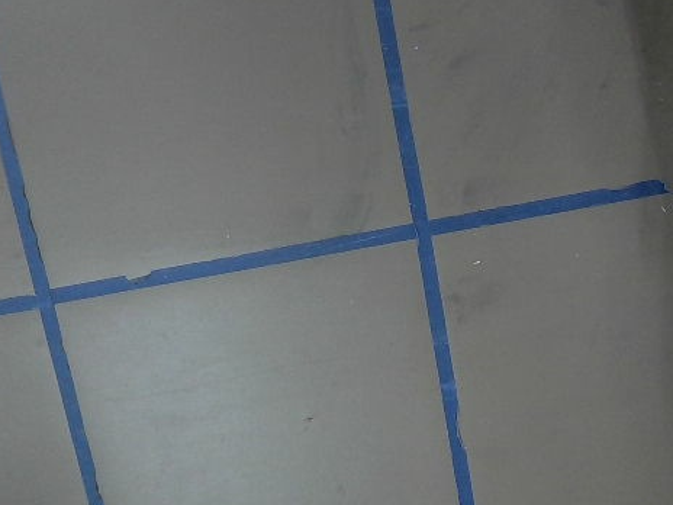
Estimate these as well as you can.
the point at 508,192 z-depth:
41 cm
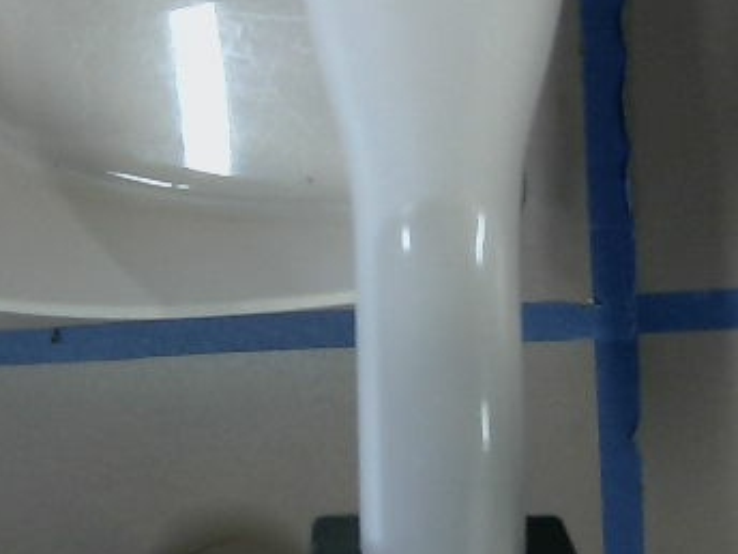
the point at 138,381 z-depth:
25 cm
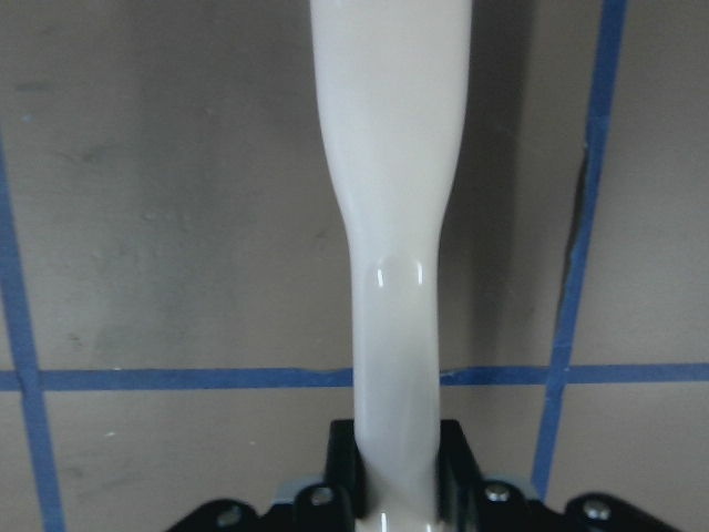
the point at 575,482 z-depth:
27 cm
